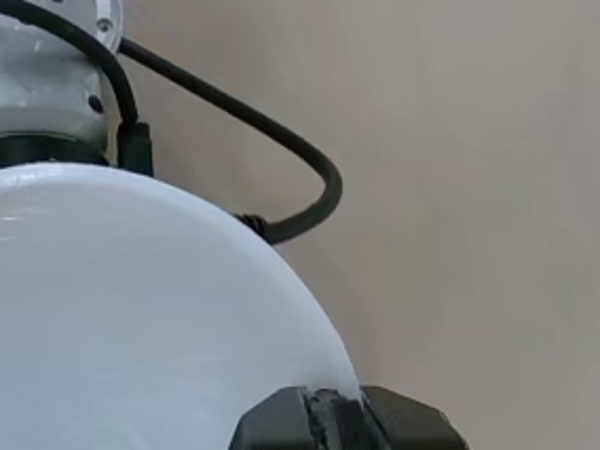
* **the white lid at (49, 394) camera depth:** 10.5 centimeters.
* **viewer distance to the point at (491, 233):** 34.0 centimeters.
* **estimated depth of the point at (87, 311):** 10.4 centimeters.
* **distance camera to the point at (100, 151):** 24.3 centimeters.
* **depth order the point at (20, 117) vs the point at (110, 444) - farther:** The point at (20, 117).
